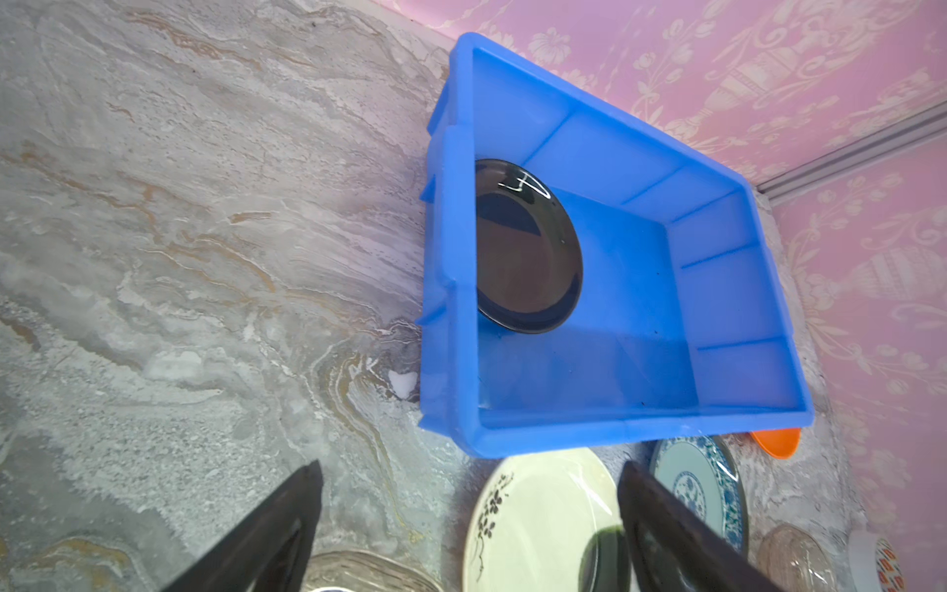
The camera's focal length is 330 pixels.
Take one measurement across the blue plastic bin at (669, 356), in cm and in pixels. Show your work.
Real size ≈ 23.8 cm
Opposite edges: (582, 91), (619, 442)
Apparent size = √((619 - 582)² + (442 - 91)²) = 353 px
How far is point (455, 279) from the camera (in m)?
0.166
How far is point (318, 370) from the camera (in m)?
0.215
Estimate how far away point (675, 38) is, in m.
0.388
